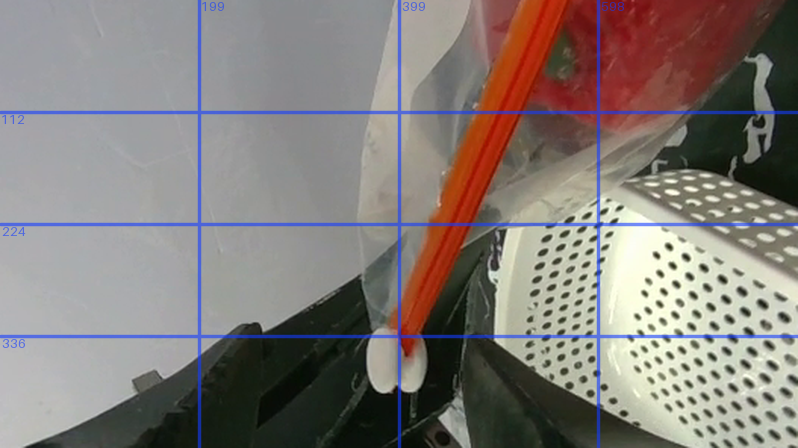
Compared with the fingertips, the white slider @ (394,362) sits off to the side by 11 mm right.
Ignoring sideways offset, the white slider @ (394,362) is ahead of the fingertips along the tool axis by 6 mm.
